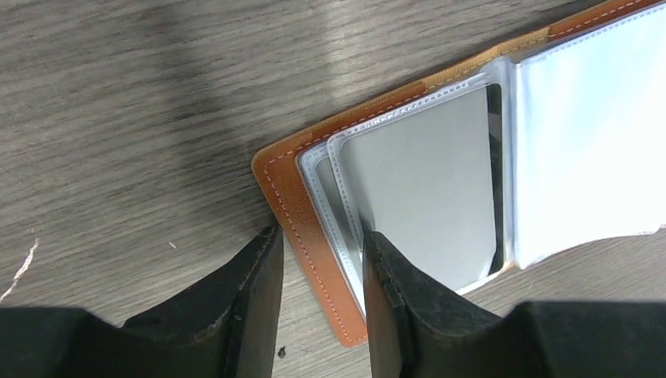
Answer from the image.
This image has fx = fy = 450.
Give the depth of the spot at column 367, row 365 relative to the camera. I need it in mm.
about 211 mm
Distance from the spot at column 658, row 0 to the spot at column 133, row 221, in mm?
about 177 mm
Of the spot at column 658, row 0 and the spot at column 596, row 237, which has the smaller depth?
the spot at column 658, row 0
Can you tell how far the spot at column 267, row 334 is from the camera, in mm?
about 110 mm
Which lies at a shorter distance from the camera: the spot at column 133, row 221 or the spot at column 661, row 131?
the spot at column 133, row 221
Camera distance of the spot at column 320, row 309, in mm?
about 178 mm
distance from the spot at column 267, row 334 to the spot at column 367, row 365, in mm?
about 116 mm
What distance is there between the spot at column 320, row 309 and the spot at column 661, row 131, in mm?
about 141 mm
